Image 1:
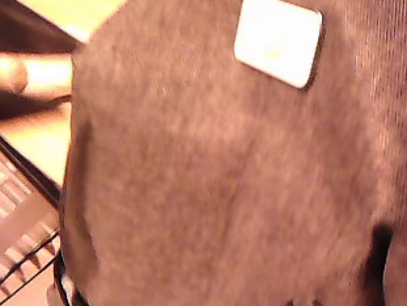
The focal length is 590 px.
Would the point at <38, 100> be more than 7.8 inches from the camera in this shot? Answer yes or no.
Yes.
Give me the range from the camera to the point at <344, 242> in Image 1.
Approx. 7.5 inches.
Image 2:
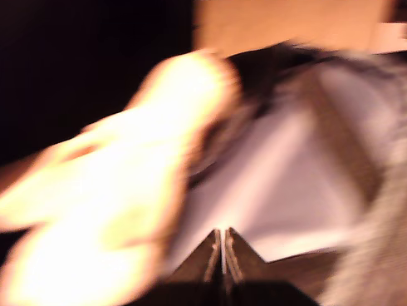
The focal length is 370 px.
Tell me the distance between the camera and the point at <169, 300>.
Approx. 3.3 inches.
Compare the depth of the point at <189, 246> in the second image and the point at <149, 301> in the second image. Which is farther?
The point at <189, 246> in the second image.
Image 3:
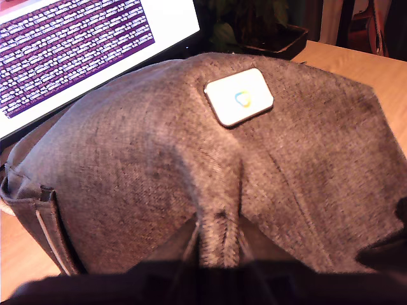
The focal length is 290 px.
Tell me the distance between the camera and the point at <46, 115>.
Approx. 18.5 inches.
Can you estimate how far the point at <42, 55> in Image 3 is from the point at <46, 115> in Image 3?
Approx. 3.7 inches.
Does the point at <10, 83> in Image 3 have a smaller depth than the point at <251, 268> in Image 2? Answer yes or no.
No.
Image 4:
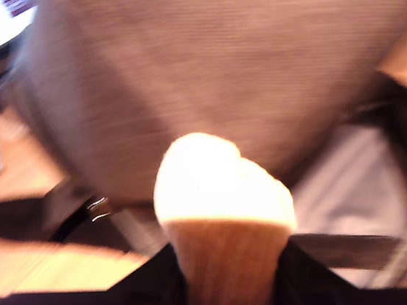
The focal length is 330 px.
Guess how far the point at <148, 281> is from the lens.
Approx. 3.3 inches.
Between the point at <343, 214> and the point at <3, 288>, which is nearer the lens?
The point at <343, 214>.
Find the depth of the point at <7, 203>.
Approx. 17.9 inches.
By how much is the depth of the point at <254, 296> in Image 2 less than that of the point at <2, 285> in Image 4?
12.3 inches.
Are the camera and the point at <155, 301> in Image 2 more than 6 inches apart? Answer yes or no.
No.
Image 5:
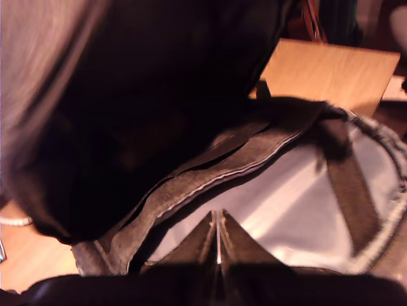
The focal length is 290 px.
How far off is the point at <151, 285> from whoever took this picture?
Approx. 2.2 inches.
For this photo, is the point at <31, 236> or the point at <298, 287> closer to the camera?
The point at <298, 287>.
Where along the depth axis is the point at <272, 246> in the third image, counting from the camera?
Approx. 3.7 inches.
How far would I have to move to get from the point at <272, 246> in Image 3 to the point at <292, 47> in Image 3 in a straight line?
Approx. 25.6 inches.
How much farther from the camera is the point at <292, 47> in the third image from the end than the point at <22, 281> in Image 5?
6.9 inches.
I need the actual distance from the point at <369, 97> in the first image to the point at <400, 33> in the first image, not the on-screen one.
Approx. 0.9 inches.
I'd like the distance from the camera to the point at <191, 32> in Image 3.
Approx. 22.7 inches.
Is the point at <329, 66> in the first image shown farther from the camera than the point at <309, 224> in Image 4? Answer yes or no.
No.
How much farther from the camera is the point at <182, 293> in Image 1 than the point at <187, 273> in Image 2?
6.3 inches.
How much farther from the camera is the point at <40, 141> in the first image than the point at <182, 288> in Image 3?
17.7 inches.
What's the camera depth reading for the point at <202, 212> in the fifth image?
Approx. 11.7 inches.
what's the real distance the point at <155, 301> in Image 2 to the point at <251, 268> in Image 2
Approx. 1.1 inches.
